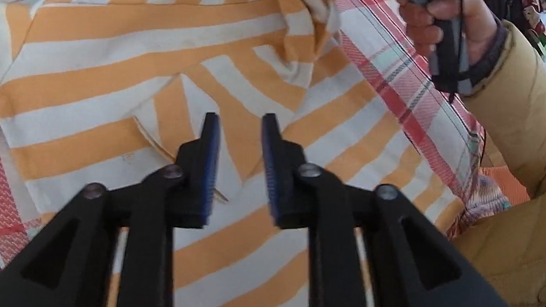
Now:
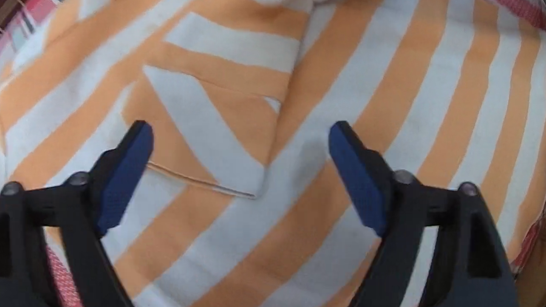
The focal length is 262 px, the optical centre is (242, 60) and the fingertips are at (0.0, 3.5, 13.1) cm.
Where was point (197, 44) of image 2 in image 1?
[225, 81]
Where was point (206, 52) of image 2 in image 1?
[229, 90]
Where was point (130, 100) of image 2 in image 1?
[161, 91]
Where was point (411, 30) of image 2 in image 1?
[357, 145]
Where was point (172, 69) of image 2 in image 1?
[202, 88]
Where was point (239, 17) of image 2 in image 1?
[258, 77]
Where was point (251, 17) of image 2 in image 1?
[267, 82]
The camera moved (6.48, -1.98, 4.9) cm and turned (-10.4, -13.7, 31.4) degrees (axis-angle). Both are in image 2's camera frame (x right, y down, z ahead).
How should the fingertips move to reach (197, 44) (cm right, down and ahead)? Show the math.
Same point in image 1: (225, 81)
Lens distortion: small
With the camera's turn undone = (225, 81) rotated by (10.4, 13.7, -31.4) degrees = (286, 24)
Shift in x = 286 - 197 = 89 px
Pixels from centre = 286 - 242 = 44 px
Depth = (focal length * move right - pixels from centre * move ahead) / shift = (262 * 6.48 - 44 * 4.9) / 89 = (1697.76 - 215.6) / 89 = 1482.16 / 89 = 16.7 cm
Right of the camera = (x - centre x) * depth / focal length = (197 - 242) * 16.7 / 262 = -2.9 cm
Down from the camera = (y - centre y) * depth / focal length = (44 - 60) * 16.7 / 262 = -1.0 cm
From the fingertips = (right, down, depth) - fingertips = (-2.9, -1.0, 16.7) - (0.0, 3.5, 13.1) = (-2.9, -4.5, 3.6) cm
Between the fingers? no
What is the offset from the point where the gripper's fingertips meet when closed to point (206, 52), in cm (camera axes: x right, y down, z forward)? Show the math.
Same point in image 1: (229, 90)
Lens distortion: small
With the camera's turn undone = (229, 90) rotated by (10.4, 13.7, -31.4) degrees = (294, 30)
Shift in x = 294 - 206 = 88 px
Pixels from centre = 294 - 242 = 52 px
Depth = (focal length * move right - pixels from centre * move ahead) / shift = (262 * 6.48 - 52 * 4.9) / 88 = (1697.76 - 254.8) / 88 = 1442.96 / 88 = 16.4 cm
Right of the camera = (x - centre x) * depth / focal length = (206 - 242) * 16.4 / 262 = -2.3 cm
Down from the camera = (y - centre y) * depth / focal length = (52 - 60) * 16.4 / 262 = -0.5 cm
From the fingertips = (right, down, depth) - fingertips = (-2.3, -0.5, 16.4) - (0.0, 3.5, 13.1) = (-2.3, -4.0, 3.3) cm
Between the fingers? no
